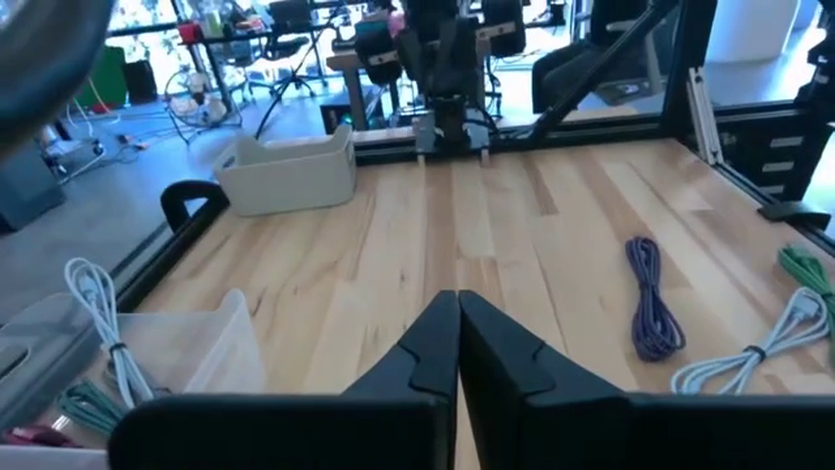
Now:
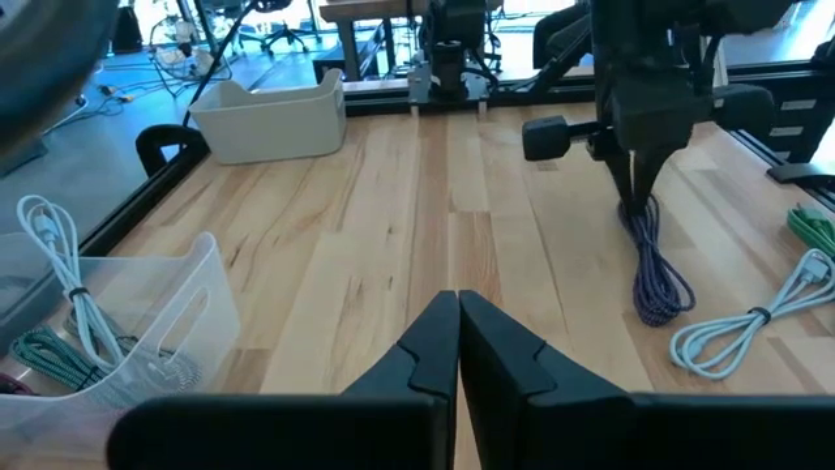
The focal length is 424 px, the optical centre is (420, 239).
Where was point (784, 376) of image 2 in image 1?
hidden
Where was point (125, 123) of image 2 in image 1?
[141, 170]
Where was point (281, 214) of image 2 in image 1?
[298, 264]
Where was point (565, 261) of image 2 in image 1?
[569, 304]
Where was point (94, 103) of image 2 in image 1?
[111, 152]
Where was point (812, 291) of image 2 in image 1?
[804, 329]
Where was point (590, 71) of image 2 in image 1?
[587, 115]
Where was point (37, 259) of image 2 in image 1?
[77, 316]
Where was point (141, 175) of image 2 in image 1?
[157, 222]
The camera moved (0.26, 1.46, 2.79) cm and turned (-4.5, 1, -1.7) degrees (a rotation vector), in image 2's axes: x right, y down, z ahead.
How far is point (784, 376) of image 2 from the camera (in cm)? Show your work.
Same point in image 1: hidden, so can't triangulate
Estimated depth ≈ 27.2 cm
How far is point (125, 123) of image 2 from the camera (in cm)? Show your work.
Same point in image 1: (141, 170)
Lens distortion: small
Corrected for the turn = (141, 170) rotated by (4.5, -1, 1.7) degrees = (128, 126)
Parallax in x = 128 − 125 = 3 px, too small to triangulate
Estimated depth ≈ 318.7 cm
